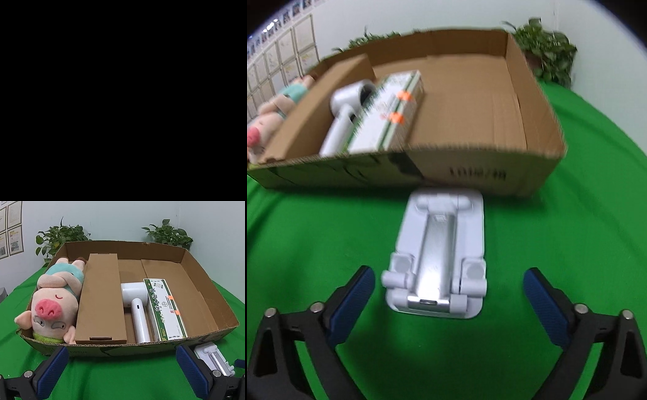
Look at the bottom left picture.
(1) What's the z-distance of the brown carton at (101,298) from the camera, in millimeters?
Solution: The brown carton at (101,298) sits about 257 mm away.
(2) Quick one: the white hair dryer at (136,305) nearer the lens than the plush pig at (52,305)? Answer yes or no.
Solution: no
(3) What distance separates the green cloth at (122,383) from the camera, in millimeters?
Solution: Depth: 203 mm.
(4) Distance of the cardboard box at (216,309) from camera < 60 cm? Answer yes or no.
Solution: yes
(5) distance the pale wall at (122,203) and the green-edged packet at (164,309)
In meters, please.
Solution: It comes to 1.31 m.
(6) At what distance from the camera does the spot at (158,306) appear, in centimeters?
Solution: The camera is 30 cm from the spot at (158,306).
